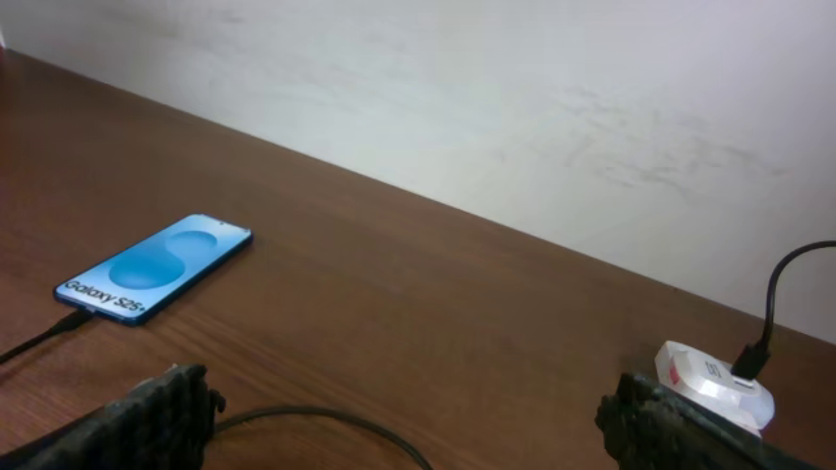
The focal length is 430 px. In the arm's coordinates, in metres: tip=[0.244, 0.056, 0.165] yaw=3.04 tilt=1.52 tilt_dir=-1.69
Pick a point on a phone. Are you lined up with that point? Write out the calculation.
Phone: pixel (123, 289)
Where the gripper would land if it went straight down: below the image
Offset right in the image ≈ -0.200 m
Offset up in the image ≈ 0.206 m
Image right, in the arm's axes = (cos(yaw), sin(yaw)) = (cos(3.04), sin(3.04)) = (-0.995, 0.101)
Image up, in the arm's axes = (-sin(yaw), cos(yaw)) = (-0.101, -0.995)
Move = offset right × image right + offset up × image up = -0.200 × (-0.995, 0.101) + 0.206 × (-0.101, -0.995) = (0.178, -0.225) m
New position = tip + move = (0.244, 0.056) + (0.178, -0.225) = (0.422, -0.169) m
Length of the move = √(0.178² + (-0.225)²) = 0.287 m
Lined up (within 0.02 m)? 0.287 ≥ 0.02, so no
